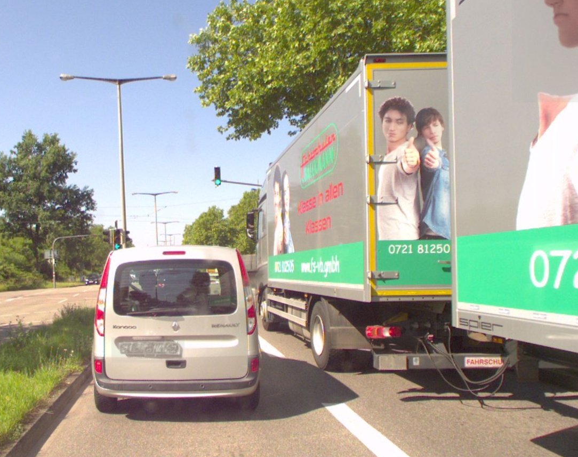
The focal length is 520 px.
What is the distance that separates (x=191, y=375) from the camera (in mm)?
4873

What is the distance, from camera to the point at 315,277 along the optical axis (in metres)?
7.97

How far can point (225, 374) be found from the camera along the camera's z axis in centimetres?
496

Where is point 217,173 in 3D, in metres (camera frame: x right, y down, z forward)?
(-3.35, -2.46, 23.50)

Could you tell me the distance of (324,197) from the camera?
7550 mm

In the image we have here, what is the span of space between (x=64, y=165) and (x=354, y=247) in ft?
231

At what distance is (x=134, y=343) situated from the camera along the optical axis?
4821mm

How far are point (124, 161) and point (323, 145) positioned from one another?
1721 centimetres

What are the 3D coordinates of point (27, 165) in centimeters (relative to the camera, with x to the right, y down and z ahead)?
(-3505, -882, 6422)

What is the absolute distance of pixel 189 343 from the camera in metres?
4.94

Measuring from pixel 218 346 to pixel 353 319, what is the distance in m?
2.91

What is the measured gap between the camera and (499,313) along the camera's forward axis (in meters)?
3.84

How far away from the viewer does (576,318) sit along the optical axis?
3176mm

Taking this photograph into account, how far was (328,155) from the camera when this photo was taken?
24.5ft

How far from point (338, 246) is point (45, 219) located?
63.4m

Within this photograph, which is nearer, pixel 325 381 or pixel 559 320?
pixel 559 320

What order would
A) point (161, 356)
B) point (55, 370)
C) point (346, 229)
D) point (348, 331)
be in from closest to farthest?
point (161, 356) → point (55, 370) → point (346, 229) → point (348, 331)

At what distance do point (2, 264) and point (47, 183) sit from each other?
80.4 ft

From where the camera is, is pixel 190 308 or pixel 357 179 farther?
pixel 357 179

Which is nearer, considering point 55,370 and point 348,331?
point 55,370

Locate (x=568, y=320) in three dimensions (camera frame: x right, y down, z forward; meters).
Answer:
(1.43, 0.50, 3.22)

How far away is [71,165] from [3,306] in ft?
162

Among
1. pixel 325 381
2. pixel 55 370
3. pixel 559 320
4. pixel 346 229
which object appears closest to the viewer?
pixel 559 320
